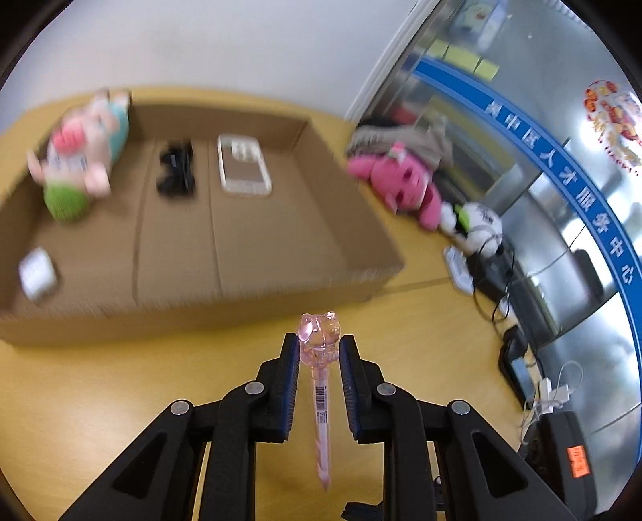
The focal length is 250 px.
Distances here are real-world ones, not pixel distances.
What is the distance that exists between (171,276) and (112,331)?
0.091m

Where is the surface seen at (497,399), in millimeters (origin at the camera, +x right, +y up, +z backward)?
(322, -219, -311)

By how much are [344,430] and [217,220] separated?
26.7cm

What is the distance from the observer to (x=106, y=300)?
16.2 cm

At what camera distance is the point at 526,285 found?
525 millimetres

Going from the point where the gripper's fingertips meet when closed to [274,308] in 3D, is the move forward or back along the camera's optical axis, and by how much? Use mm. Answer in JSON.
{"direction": "forward", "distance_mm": 66}

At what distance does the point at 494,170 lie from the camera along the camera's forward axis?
562mm

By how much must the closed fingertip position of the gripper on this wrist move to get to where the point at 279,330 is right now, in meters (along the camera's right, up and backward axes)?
(-0.036, -0.018, -0.105)

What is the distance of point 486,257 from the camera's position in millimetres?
516

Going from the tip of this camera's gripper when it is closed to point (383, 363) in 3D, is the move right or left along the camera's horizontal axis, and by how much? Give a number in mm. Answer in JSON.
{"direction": "right", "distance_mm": 76}

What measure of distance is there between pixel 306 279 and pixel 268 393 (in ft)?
0.681

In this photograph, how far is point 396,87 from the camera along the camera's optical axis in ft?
2.476

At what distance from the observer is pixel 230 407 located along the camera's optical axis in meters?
0.067

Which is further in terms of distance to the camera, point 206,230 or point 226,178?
point 226,178

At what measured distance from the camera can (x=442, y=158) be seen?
51.6 centimetres

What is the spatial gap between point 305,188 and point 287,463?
1.252ft

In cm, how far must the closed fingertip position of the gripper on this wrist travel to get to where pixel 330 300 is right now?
10.4

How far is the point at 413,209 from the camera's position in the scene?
49.2cm

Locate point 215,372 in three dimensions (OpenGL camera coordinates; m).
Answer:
(-0.086, -0.082, -0.185)

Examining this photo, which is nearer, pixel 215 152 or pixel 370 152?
pixel 215 152

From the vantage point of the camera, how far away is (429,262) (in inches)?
17.55

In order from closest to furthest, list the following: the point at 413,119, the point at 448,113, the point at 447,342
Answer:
the point at 447,342
the point at 448,113
the point at 413,119

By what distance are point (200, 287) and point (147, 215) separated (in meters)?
0.119

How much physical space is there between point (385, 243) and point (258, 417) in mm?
240

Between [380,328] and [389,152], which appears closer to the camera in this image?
[380,328]

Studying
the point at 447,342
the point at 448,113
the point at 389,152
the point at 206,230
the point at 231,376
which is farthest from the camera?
the point at 448,113

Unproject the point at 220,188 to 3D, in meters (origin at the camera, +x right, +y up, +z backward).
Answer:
(-0.133, 0.120, -0.305)
